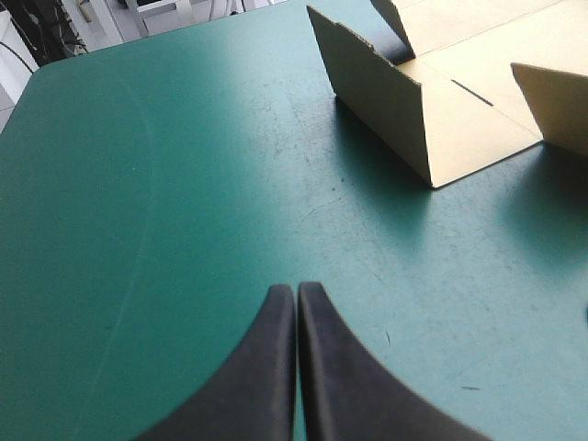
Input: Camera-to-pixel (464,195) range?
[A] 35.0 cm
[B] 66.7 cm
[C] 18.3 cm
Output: A
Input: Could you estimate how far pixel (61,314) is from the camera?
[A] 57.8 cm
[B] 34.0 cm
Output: B
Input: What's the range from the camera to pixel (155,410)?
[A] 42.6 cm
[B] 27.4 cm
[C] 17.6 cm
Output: B
